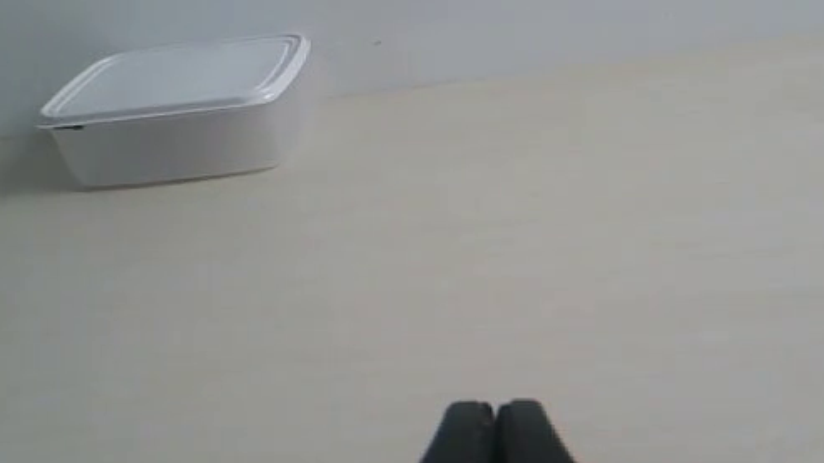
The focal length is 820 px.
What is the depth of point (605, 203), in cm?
51.5
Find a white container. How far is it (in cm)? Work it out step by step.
Pixel: (181, 112)
Endpoints: (41, 127), (306, 98)
Span in the image = √((306 - 41)² + (127 - 98)²) = 267 px
Physical span ≈ 19.0 cm
Depth = focal length · physical span / span in the image = 820 · 19.0 / 267 = 58.4 cm
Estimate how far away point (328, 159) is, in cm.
62.4
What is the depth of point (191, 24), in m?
0.690
